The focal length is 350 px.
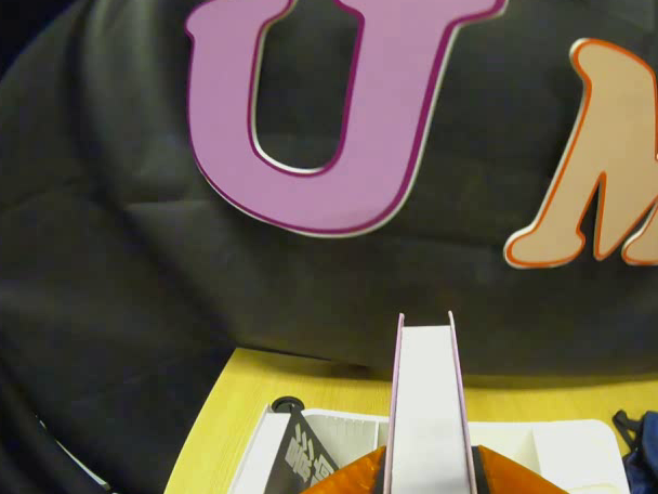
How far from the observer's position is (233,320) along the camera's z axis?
0.50 metres

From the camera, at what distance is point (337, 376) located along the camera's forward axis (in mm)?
569

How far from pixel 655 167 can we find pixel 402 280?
0.35 metres

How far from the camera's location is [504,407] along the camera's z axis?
47.3 centimetres

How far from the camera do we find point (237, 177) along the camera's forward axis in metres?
0.36

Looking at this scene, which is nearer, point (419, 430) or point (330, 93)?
point (419, 430)

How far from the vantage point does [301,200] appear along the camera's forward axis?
34.5cm

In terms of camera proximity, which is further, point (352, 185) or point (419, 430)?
point (352, 185)

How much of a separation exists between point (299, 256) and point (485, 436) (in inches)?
12.06

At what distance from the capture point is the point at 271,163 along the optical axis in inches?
13.12

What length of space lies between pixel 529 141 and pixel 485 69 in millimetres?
90

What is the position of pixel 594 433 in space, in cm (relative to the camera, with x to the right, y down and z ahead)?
(26.8, 22.3, 23.3)

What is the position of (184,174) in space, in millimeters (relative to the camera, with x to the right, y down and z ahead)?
(-172, -97, 372)

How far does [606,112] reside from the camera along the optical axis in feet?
0.77

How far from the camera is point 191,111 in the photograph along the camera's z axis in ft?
1.08

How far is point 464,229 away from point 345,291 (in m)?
0.17
